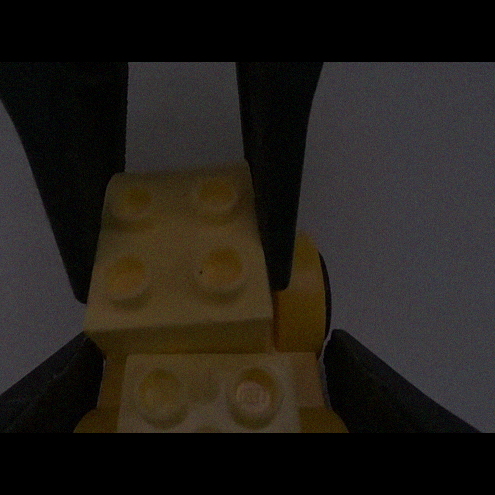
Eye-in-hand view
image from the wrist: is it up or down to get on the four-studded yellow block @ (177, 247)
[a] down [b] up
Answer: b
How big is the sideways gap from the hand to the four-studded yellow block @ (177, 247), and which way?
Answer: Left: 0.7 cm.
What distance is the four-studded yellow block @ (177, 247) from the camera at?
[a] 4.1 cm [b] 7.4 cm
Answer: b
